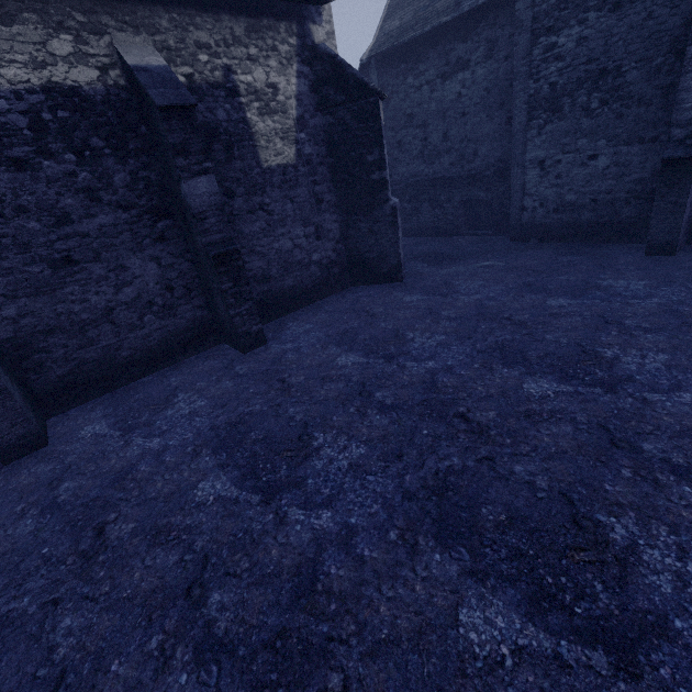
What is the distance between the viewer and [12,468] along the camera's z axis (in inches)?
221

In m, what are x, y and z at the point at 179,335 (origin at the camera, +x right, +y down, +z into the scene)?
(-3.83, -0.24, 8.10)

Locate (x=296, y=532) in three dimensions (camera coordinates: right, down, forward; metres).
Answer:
(-0.52, 1.95, 3.69)

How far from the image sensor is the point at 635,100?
8798 millimetres

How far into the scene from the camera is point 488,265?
10633 millimetres

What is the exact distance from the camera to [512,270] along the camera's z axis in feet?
32.1

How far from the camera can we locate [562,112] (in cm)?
997

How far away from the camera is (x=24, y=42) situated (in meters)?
5.55

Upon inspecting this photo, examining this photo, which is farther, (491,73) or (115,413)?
(491,73)

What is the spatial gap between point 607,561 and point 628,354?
3707mm

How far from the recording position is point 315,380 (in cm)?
638

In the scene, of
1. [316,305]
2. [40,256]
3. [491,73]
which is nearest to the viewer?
[40,256]

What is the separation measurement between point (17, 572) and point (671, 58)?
591 inches

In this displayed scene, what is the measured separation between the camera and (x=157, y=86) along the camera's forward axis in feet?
20.0

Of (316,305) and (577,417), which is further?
(316,305)

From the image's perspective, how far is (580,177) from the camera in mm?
10287

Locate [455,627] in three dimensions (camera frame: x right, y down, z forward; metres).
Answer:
(0.84, 2.17, 2.71)

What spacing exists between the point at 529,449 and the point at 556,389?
134 centimetres

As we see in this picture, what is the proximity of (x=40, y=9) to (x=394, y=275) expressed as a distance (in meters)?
8.70

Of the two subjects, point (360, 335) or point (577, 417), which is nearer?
point (577, 417)

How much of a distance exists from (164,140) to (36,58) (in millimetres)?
2049

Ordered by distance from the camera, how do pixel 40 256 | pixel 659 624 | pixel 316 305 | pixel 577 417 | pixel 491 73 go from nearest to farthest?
pixel 659 624 → pixel 577 417 → pixel 40 256 → pixel 316 305 → pixel 491 73

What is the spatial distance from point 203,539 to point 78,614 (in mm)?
1178
